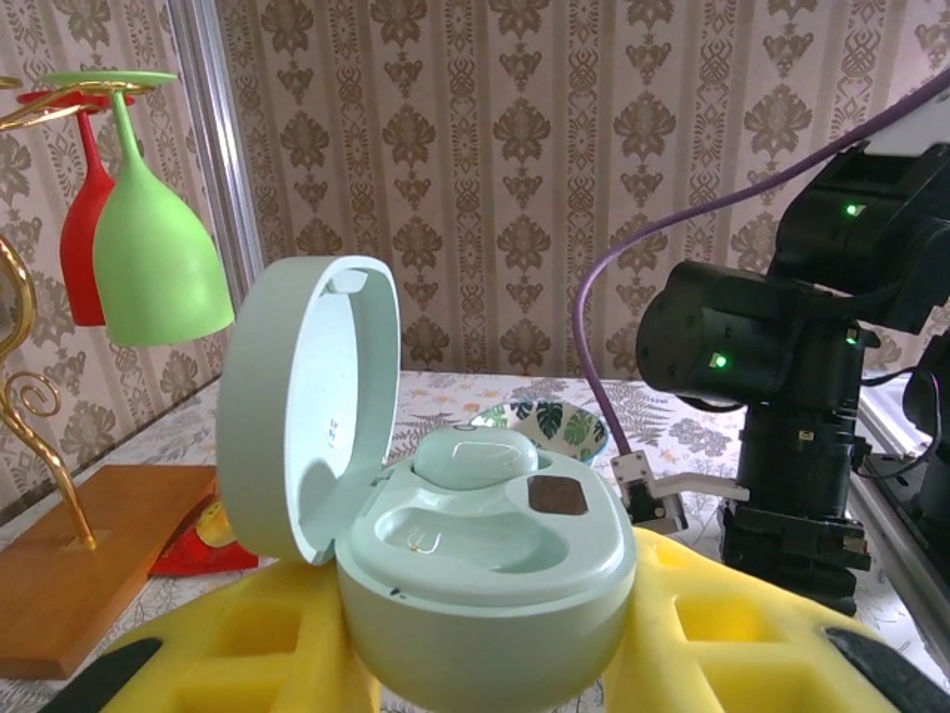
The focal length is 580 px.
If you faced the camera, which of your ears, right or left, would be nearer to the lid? right
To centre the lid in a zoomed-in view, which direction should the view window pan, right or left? left
